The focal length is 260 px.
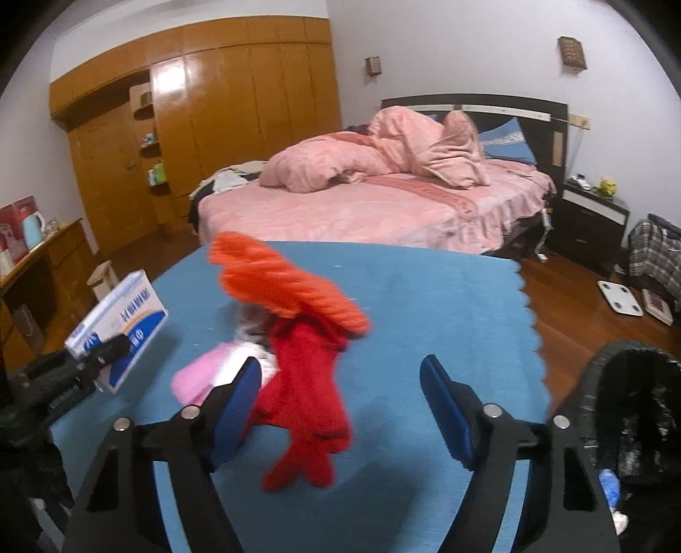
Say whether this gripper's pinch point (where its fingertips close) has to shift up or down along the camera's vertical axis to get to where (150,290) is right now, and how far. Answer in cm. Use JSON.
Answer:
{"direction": "up", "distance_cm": 3.7}

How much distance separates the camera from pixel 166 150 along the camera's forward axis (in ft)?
6.79

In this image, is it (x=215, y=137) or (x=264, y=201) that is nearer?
(x=264, y=201)

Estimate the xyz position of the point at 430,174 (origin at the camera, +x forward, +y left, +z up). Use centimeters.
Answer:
(99.1, -38.1, 49.5)

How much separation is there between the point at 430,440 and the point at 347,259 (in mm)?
276

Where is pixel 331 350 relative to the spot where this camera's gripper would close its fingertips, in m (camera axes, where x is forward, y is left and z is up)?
(0.093, 0.009, -0.015)

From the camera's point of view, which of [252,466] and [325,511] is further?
[252,466]

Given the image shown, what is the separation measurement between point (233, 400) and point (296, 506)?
111mm

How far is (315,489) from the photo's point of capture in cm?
13.5

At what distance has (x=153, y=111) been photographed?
1.87 metres

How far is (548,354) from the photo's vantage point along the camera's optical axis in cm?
74.0

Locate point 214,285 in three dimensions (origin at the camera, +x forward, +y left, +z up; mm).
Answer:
(368, 193, 8)

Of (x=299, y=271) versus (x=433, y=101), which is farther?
(x=433, y=101)

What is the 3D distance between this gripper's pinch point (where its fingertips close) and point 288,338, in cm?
8.5

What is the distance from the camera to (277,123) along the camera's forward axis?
267.5 cm

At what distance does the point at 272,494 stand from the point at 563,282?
158.5 centimetres

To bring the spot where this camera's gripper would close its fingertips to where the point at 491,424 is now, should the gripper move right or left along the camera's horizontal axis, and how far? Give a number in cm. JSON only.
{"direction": "right", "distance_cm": 4.4}

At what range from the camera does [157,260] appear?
1.98m

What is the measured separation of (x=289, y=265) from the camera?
178 millimetres

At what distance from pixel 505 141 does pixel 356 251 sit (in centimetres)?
177.3

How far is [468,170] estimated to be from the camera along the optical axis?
86.6 centimetres

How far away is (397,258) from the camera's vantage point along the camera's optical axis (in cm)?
36.6

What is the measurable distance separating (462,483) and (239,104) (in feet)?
11.11

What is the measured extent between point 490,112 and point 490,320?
2161 millimetres

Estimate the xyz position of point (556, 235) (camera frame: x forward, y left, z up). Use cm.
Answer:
(124.3, -140.0, 36.3)

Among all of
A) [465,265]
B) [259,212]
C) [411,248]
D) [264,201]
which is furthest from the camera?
[264,201]

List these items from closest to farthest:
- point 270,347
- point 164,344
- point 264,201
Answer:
point 270,347
point 164,344
point 264,201
